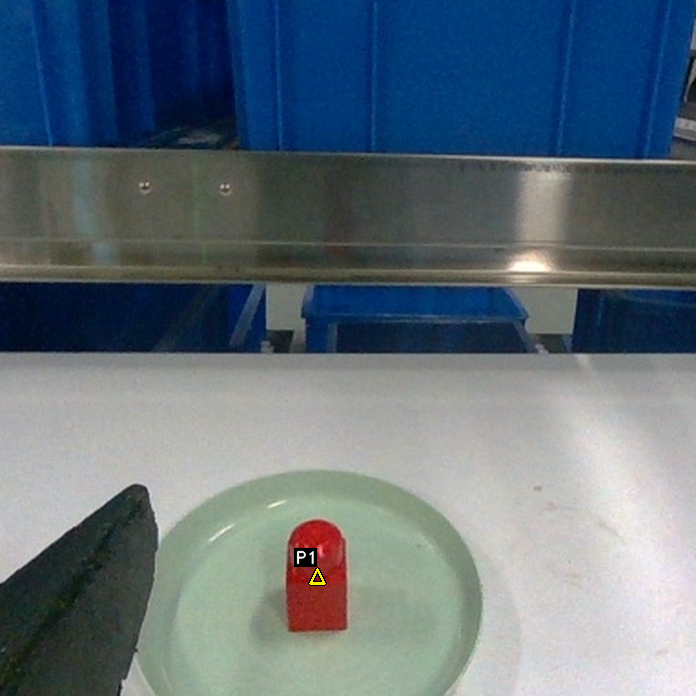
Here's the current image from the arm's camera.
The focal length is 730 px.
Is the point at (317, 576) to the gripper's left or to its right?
Left
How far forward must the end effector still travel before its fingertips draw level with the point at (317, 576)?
177 millimetres
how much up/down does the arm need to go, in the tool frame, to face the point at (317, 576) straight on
210 millimetres down
